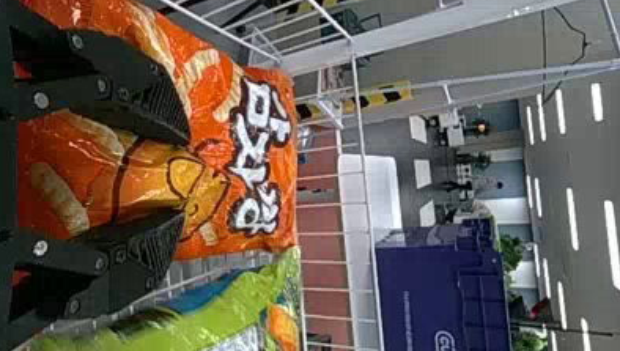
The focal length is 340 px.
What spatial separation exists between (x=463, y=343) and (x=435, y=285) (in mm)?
153

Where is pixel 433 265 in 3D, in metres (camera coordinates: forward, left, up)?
(0.868, -0.313, -0.228)

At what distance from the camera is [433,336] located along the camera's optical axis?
882 mm

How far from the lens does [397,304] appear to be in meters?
0.925

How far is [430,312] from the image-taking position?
882 millimetres

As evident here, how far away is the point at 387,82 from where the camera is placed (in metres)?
2.011

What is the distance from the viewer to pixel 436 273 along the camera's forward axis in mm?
865

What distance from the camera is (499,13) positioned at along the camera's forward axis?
27.6 cm

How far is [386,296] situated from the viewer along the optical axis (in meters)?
0.941

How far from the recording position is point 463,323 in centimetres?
84.3

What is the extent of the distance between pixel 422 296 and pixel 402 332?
0.125m

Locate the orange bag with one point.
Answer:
(273,166)

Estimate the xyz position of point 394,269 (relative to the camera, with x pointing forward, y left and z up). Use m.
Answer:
(0.923, -0.227, -0.255)
